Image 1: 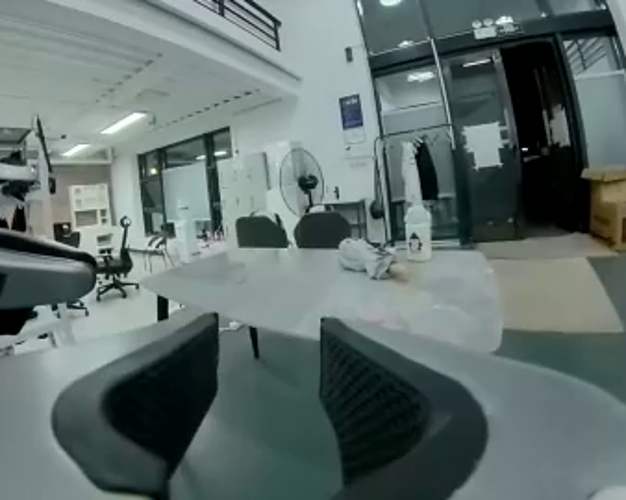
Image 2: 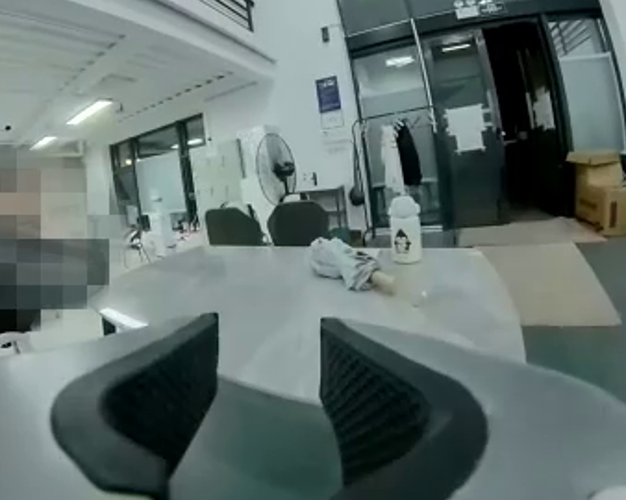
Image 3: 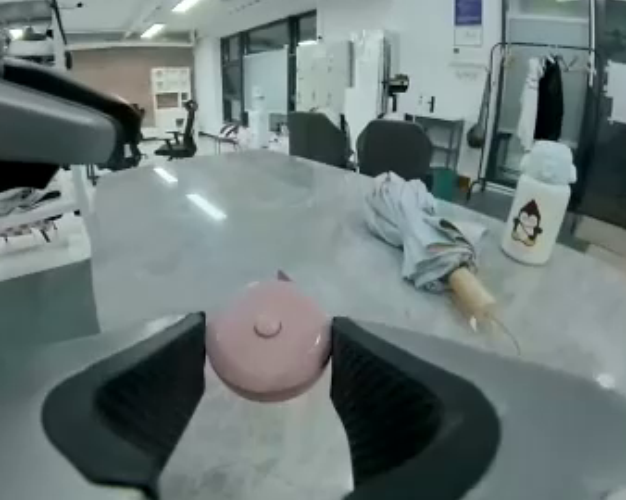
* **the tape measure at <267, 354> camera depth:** 0.10 m
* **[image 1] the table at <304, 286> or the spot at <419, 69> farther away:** the spot at <419, 69>
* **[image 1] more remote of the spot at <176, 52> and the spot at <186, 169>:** the spot at <186, 169>
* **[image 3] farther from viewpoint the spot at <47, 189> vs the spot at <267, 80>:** the spot at <267, 80>
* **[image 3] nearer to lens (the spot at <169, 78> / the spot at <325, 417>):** the spot at <325, 417>
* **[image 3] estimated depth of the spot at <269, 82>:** 4.44 m
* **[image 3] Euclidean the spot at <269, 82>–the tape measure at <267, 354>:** 5.37 m
